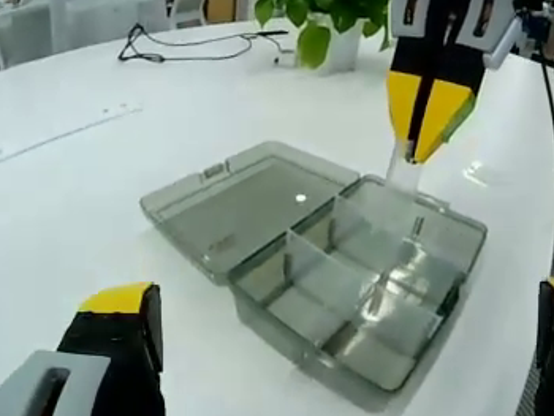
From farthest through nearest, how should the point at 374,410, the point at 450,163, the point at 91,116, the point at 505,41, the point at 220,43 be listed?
the point at 220,43 → the point at 91,116 → the point at 450,163 → the point at 374,410 → the point at 505,41

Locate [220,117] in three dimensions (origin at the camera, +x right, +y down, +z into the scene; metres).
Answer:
(-0.084, -0.126, 0.466)

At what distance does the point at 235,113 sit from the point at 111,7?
0.84 m

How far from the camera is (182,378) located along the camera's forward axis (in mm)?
184

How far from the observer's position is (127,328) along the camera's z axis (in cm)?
8.2

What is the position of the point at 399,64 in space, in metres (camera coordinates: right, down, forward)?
(0.065, -0.078, 0.160)

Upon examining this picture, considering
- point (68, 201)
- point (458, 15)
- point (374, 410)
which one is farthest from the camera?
point (68, 201)

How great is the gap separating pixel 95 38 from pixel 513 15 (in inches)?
45.89

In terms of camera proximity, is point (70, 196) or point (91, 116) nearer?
point (70, 196)

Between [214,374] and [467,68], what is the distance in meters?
0.23

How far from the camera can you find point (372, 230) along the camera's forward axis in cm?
28.2

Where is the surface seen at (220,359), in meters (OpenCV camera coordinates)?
(-0.039, 0.097, 0.196)

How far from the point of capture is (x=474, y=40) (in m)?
0.13

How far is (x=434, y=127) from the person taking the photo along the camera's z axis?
0.15m

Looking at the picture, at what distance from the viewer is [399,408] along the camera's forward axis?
0.17 m

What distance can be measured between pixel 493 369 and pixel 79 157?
1.526 feet

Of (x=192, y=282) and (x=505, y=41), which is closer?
(x=505, y=41)

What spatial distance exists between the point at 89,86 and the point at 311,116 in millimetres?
452

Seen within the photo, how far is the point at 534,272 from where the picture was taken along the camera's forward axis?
0.24 metres

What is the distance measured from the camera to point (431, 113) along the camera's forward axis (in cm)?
15.1

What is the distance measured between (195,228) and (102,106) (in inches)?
14.57

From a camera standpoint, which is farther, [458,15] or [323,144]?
[323,144]

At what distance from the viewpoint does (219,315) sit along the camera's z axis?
0.22 meters
